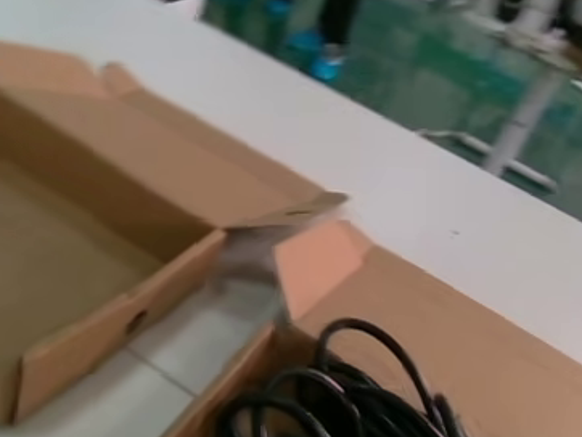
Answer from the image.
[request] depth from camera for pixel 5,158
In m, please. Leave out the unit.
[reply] 0.498
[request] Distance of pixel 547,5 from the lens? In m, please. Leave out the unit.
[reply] 1.563
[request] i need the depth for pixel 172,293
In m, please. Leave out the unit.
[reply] 0.401
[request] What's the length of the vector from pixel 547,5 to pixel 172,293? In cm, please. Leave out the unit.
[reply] 147.7
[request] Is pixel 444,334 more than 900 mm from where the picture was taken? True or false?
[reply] False
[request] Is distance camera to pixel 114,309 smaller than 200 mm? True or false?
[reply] False
